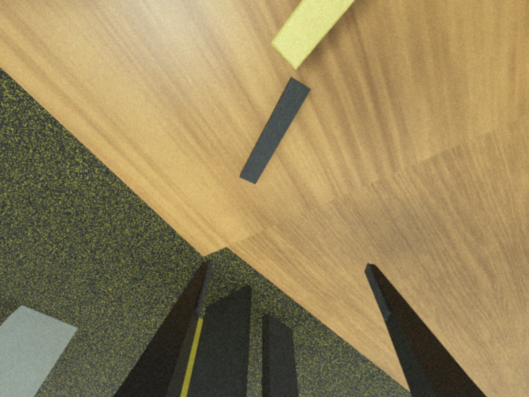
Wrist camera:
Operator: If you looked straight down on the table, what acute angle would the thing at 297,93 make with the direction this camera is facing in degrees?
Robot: 28°
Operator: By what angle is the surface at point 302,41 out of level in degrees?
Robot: 0°
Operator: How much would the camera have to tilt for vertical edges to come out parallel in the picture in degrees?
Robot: 56°
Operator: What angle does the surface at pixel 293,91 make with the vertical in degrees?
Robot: 90°
